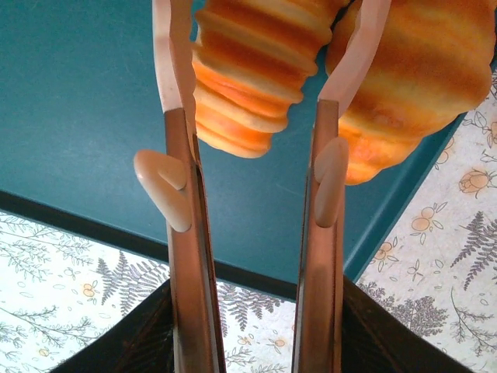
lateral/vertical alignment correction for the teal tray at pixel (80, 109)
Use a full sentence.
In its own frame, the gripper should go toward the teal tray by 10.8cm left and 3.2cm up.

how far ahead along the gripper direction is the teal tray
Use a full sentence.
Depth-wise, along the approach, the teal tray lies in front of the fingers by 11.7cm.

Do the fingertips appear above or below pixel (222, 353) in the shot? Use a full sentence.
In the shot, the fingertips are above pixel (222, 353).

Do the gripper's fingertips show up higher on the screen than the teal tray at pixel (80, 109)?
No.

